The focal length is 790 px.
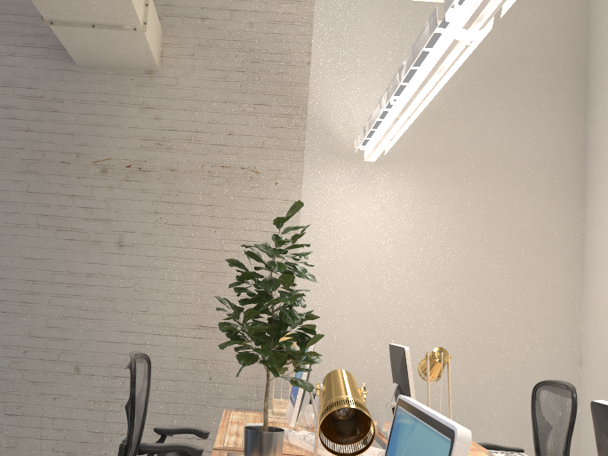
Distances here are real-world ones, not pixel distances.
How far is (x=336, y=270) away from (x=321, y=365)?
0.66 m

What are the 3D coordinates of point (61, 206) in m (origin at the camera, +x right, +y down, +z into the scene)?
(-1.69, -0.15, 5.42)

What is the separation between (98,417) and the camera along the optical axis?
5284 mm

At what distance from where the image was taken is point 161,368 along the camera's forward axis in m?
5.35

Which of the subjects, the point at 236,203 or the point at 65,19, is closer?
the point at 65,19

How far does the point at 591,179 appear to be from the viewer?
219 inches

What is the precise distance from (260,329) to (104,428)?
2686 millimetres

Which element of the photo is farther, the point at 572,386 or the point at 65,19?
the point at 65,19

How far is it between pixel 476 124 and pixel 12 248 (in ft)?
11.1

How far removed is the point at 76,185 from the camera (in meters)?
5.44

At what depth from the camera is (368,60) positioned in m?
5.67

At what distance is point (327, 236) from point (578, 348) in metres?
1.87

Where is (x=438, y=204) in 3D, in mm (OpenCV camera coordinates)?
(938, -163, 5587)

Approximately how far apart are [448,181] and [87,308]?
105 inches

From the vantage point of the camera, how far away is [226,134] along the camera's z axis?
5.54m

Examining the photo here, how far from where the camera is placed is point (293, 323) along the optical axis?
3070 millimetres

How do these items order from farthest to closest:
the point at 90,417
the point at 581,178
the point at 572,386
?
1. the point at 581,178
2. the point at 90,417
3. the point at 572,386

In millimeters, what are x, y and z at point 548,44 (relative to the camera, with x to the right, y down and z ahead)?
(1753, -1316, 5761)

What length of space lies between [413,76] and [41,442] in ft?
11.5

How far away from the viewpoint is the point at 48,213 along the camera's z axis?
540 centimetres

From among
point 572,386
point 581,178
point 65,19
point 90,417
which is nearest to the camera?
point 572,386

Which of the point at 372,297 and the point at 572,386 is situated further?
the point at 372,297

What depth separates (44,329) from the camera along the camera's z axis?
5320mm
